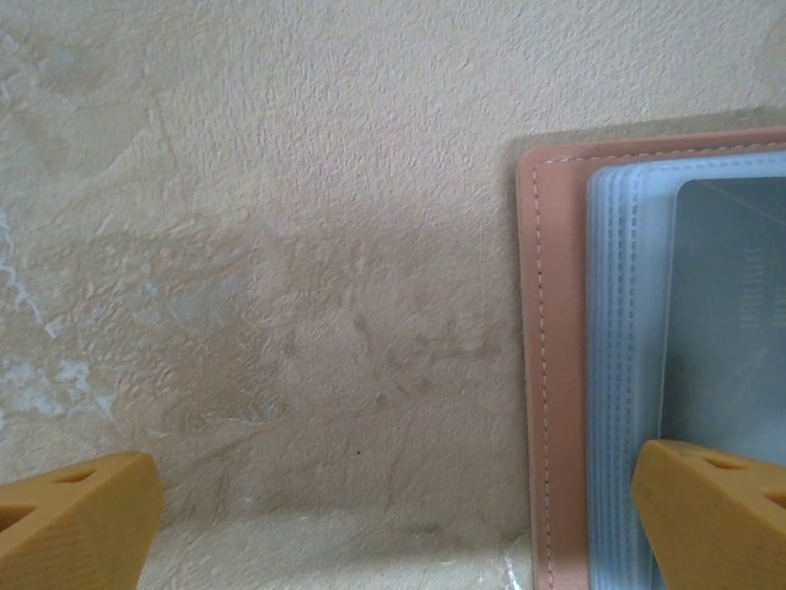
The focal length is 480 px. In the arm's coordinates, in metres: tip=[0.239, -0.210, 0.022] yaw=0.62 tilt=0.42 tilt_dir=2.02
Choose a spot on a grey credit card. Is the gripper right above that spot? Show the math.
Grey credit card: at (725, 380)
Spot straight below the gripper: (389, 451)
Error right in the image ≈ 0.064 m
Error up in the image ≈ 0.017 m
Image right, in the arm's axes = (cos(yaw), sin(yaw)) = (cos(0.62), sin(0.62)) = (0.814, 0.581)
Image up, in the arm's axes = (-sin(yaw), cos(yaw)) = (-0.581, 0.814)
Move = error right × image right + error up × image up = 0.064 × (0.814, 0.581) + 0.017 × (-0.581, 0.814) = (0.042, 0.051) m
Goal = tip + move = (0.239, -0.210) + (0.042, 0.051) = (0.281, -0.159) m
Length of the move = √(0.042² + 0.051²) = 0.066 m
Lined up (within 0.02 m)? 0.066 ≥ 0.02, so no
